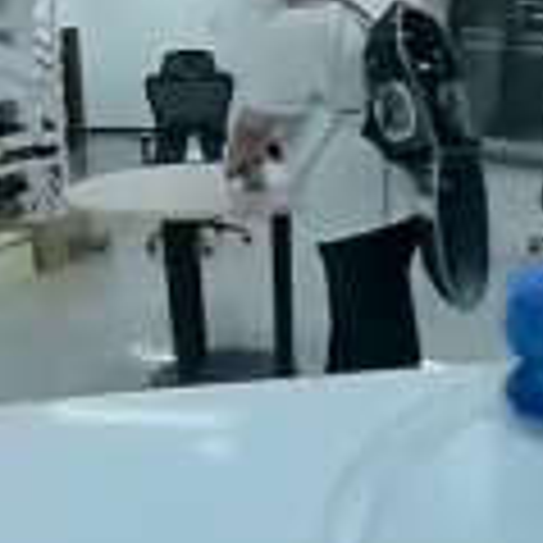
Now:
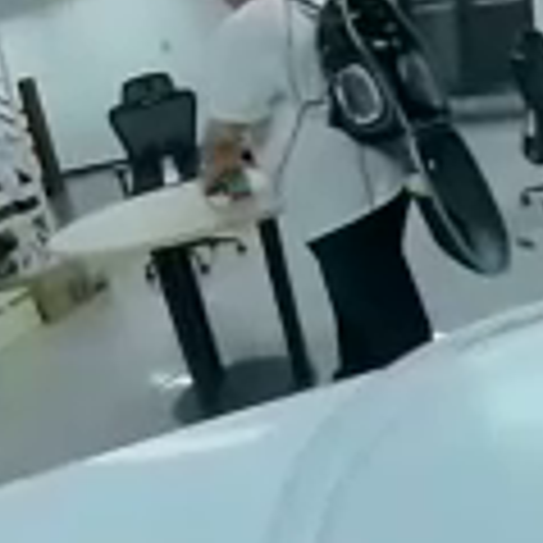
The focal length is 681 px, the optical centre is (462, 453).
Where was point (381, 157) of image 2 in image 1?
[404, 175]
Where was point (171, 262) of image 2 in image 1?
[177, 236]
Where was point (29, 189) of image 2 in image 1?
[51, 136]
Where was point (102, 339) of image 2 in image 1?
[93, 299]
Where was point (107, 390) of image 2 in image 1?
[88, 349]
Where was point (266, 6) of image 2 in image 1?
[322, 9]
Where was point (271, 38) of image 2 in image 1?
[320, 40]
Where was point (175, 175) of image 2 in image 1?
[199, 153]
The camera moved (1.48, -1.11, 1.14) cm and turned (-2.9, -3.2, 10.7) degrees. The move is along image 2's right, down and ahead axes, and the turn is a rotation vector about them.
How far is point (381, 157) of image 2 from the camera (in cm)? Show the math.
Match in image 1: (404, 175)
Lens distortion: too large to triangulate
Estimated depth ≈ 167.4 cm
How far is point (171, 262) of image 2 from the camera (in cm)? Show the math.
Match in image 1: (177, 236)
Lens distortion: too large to triangulate
Estimated depth ≈ 199.4 cm
